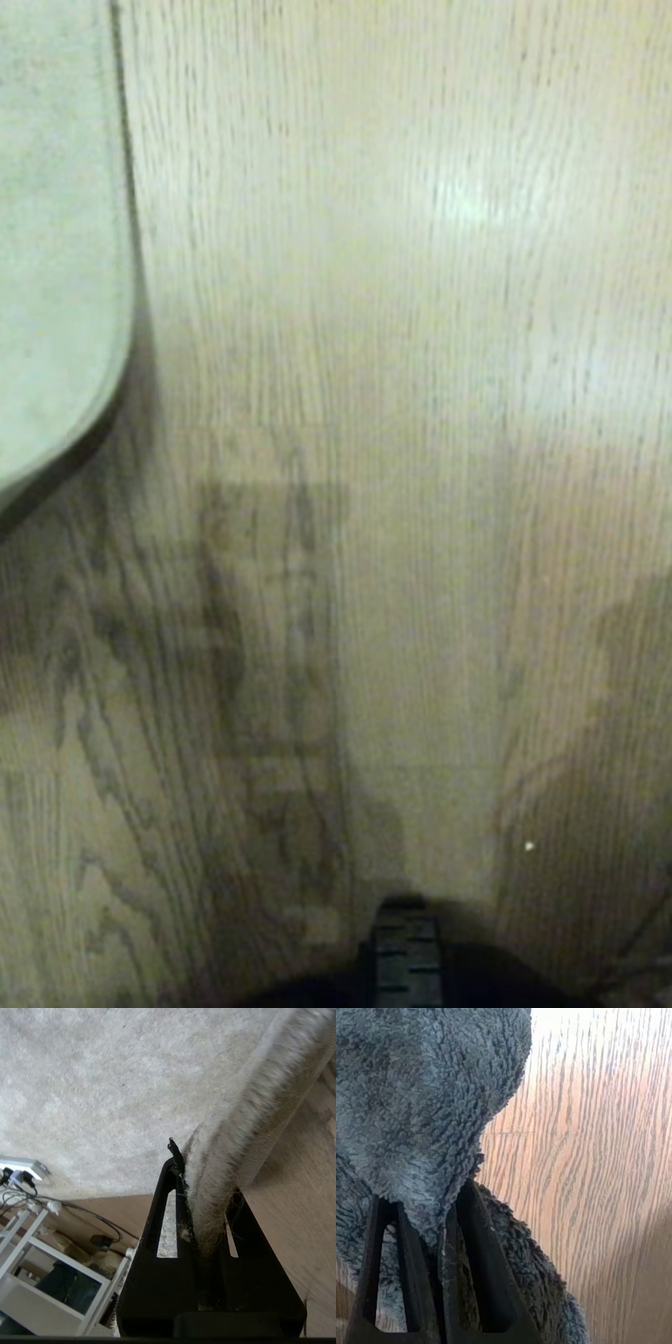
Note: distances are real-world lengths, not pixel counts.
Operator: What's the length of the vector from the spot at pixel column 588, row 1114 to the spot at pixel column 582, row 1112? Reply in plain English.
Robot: Straight-line distance, the spot at pixel column 588, row 1114 to the spot at pixel column 582, row 1112: 0.6 cm.
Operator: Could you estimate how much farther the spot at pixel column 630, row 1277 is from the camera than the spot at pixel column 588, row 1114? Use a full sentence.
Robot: Relative to the spot at pixel column 588, row 1114, the spot at pixel column 630, row 1277 is further back by 8.6 cm.
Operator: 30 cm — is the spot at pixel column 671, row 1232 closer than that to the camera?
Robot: No
